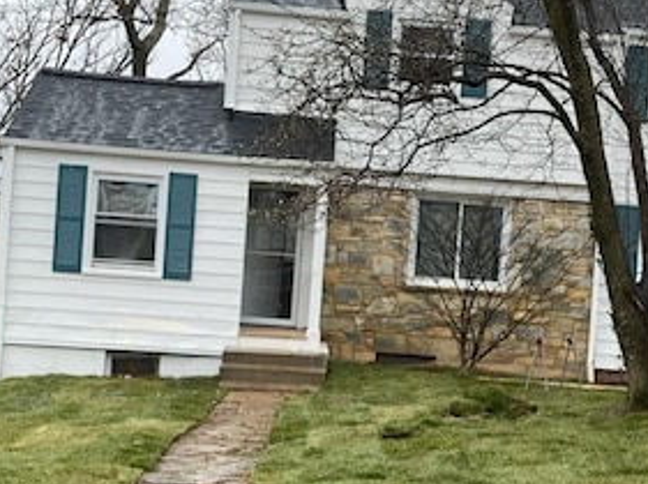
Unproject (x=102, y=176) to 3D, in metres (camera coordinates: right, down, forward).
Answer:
(-2.77, -0.82, 14.77)

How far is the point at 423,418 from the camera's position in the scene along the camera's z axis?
32.7 feet

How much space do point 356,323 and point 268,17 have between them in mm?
4295

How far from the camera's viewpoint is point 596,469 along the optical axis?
7.26m

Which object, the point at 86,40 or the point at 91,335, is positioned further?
the point at 86,40

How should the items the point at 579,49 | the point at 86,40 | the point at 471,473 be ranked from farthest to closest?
the point at 86,40
the point at 579,49
the point at 471,473

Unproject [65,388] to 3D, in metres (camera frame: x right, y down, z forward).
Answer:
(-2.92, 1.67, 13.23)

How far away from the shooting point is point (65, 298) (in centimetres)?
1480

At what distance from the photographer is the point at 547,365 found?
595 inches

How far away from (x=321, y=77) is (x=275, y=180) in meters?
3.43

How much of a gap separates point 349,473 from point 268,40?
8.75 meters

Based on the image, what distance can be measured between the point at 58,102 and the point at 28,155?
4.14 feet

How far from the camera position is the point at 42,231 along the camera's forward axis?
1480 cm

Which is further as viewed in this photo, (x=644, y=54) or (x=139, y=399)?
(x=644, y=54)

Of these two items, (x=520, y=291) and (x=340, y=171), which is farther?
(x=520, y=291)

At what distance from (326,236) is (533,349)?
316 centimetres

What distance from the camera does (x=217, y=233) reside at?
48.5 feet

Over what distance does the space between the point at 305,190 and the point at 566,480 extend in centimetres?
674

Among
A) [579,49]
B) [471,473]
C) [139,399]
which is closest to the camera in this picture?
[471,473]

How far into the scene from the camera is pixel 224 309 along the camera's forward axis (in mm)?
14799

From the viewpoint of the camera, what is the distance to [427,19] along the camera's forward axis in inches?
505

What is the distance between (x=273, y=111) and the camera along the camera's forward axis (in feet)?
51.1

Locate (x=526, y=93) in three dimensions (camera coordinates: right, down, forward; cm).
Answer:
(281, -206, 1576)
